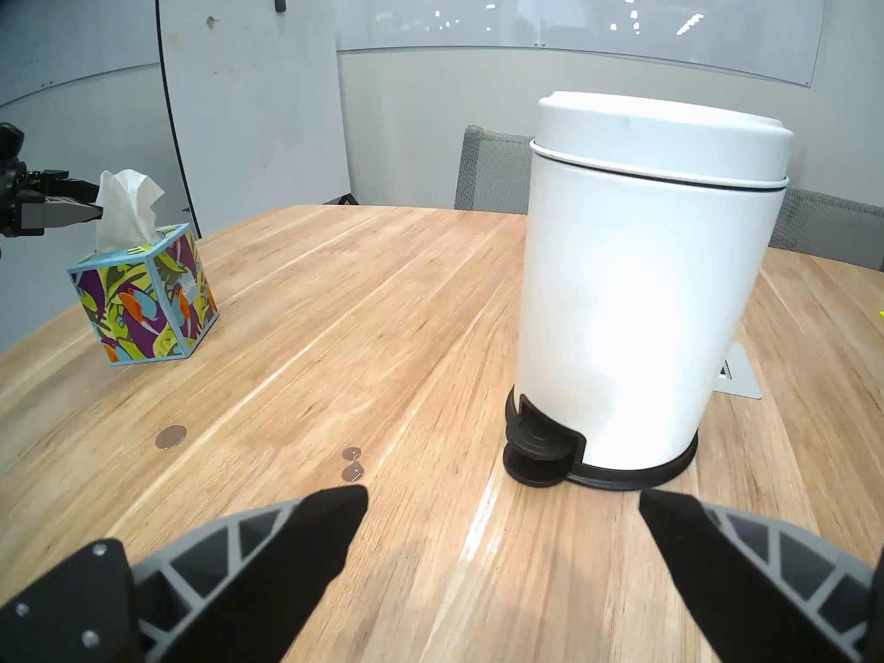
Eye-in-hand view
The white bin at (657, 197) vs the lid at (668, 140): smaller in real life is the lid.
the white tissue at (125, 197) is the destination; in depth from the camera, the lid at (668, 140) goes farther
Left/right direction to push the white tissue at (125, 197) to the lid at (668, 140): right.
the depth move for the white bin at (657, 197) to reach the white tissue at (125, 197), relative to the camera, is farther
